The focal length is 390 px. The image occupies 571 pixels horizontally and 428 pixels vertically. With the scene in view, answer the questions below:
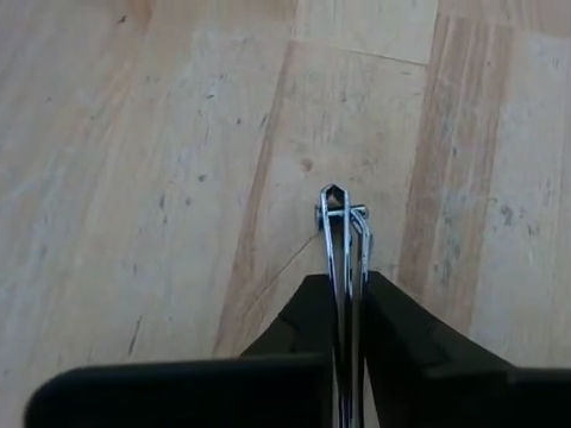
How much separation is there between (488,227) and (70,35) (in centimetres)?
13.0

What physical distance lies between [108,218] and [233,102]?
0.046m

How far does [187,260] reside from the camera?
0.103m

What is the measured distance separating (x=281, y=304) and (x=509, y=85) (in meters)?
0.090

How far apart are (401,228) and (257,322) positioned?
0.045 m

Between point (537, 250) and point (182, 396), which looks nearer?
point (182, 396)

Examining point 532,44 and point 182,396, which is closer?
point 182,396

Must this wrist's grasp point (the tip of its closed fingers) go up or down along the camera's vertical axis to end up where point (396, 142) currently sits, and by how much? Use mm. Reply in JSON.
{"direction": "up", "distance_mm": 40}

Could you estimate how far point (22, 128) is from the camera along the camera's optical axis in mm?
111

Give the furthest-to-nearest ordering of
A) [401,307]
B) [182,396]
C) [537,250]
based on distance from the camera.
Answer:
[537,250], [401,307], [182,396]

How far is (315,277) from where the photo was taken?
0.099m

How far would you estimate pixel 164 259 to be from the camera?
0.103 metres

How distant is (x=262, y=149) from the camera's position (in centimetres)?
10.7

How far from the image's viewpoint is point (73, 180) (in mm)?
108

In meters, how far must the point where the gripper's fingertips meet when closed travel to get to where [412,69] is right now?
0.065

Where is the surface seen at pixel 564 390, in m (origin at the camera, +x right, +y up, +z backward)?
(0.026, -0.016, -0.033)

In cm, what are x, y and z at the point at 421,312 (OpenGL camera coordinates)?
(2.8, -2.0, -7.7)

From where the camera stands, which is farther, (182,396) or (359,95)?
(359,95)

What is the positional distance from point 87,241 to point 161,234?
1.9 centimetres

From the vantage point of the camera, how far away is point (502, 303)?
0.321 ft

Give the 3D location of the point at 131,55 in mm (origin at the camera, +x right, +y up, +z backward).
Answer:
(-44, 45, -113)

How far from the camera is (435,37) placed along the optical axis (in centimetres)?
11.0

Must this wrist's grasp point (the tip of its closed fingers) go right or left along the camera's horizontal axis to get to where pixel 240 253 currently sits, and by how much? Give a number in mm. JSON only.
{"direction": "left", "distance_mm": 29}

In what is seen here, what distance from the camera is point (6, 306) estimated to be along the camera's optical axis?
4.05 inches

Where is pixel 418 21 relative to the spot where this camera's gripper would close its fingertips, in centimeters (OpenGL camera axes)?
(2.1, 7.7, -0.3)

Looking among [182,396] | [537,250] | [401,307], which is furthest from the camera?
[537,250]
